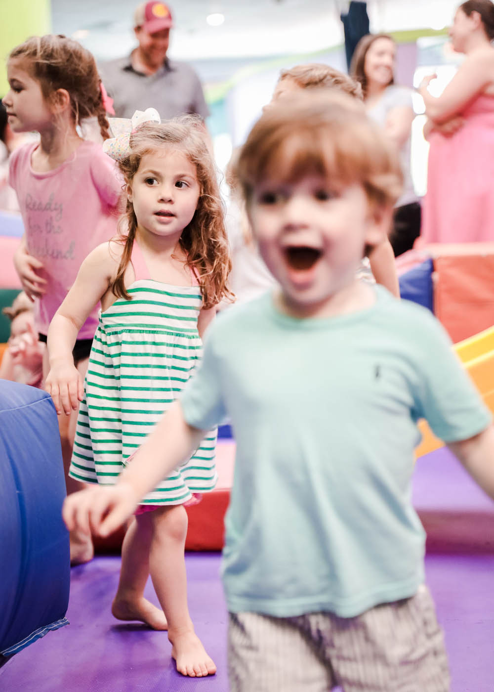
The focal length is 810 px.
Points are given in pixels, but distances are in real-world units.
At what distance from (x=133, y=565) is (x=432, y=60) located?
11389 millimetres

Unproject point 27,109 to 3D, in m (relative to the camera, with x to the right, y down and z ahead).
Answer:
(-0.53, -0.58, 1.96)

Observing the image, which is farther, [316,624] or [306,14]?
[306,14]

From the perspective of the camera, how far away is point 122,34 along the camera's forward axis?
1112 centimetres

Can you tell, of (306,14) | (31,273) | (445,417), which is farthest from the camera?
(306,14)

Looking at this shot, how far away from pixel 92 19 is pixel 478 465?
34.5 feet

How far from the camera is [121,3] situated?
9477 mm

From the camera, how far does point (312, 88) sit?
1.80m

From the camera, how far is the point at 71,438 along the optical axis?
2094 millimetres

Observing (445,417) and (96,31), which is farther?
(96,31)

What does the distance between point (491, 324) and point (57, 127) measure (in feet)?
5.00

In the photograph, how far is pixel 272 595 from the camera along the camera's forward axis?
0.90 m

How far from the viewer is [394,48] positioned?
3568 mm

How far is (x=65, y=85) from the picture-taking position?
6.50 ft

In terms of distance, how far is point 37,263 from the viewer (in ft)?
6.63

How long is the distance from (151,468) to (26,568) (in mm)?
593

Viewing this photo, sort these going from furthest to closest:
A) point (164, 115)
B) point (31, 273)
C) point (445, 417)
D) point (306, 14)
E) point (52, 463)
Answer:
point (306, 14), point (164, 115), point (31, 273), point (52, 463), point (445, 417)

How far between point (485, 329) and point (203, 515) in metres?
1.15

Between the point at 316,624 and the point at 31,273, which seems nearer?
the point at 316,624

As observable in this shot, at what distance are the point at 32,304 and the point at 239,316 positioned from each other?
242 centimetres

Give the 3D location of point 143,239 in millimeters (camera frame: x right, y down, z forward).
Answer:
(-209, -213, 1618)

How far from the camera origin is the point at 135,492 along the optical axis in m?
0.91

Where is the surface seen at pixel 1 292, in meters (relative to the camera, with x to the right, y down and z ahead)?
(-1.15, -0.25, 3.78)
